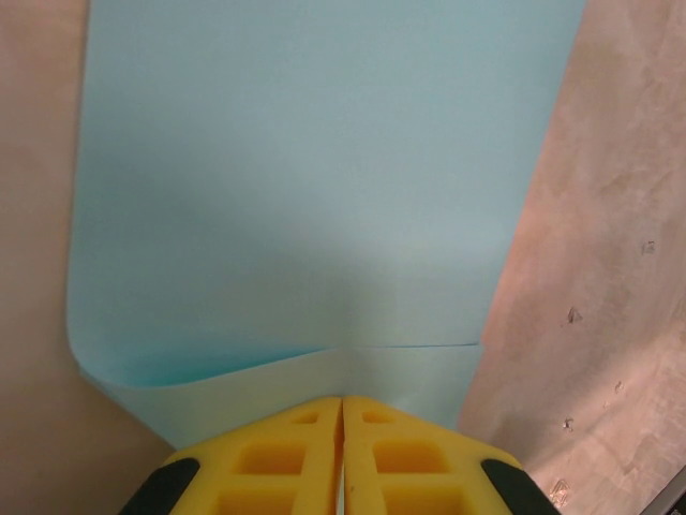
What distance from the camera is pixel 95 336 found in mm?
60

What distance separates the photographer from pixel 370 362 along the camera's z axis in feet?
0.308

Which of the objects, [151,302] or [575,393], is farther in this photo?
[575,393]

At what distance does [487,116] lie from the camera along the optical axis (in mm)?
94

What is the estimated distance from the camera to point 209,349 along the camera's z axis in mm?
71

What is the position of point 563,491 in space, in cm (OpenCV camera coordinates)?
(10.6, 10.8, 19.5)

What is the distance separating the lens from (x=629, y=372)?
202 millimetres

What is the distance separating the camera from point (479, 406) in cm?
12.9

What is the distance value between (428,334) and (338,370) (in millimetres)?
27

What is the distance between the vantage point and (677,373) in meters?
0.254

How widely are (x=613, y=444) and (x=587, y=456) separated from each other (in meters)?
0.031

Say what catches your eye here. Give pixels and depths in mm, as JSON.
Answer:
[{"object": "paper", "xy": [322, 193], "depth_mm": 74}]

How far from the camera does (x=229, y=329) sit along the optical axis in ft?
0.236

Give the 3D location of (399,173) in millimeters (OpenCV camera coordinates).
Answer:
(12, -17, 83)

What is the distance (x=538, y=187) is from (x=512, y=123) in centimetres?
2.3

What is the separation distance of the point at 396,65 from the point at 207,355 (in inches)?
2.40

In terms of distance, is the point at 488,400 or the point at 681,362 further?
the point at 681,362

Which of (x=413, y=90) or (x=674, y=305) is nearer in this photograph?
(x=413, y=90)
